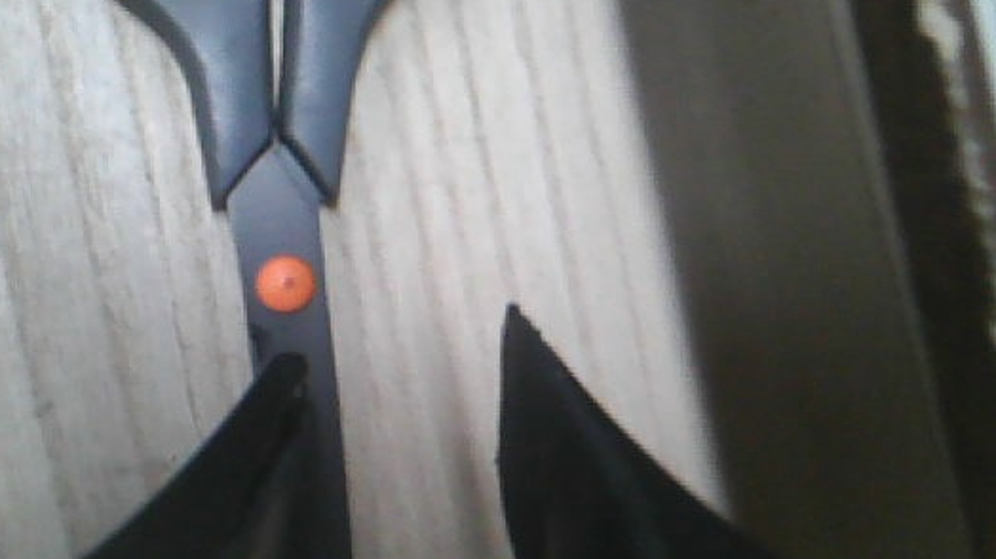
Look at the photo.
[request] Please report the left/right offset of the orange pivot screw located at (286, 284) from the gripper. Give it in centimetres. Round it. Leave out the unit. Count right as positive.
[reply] -2
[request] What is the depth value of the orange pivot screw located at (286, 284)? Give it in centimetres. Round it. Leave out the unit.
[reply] 16
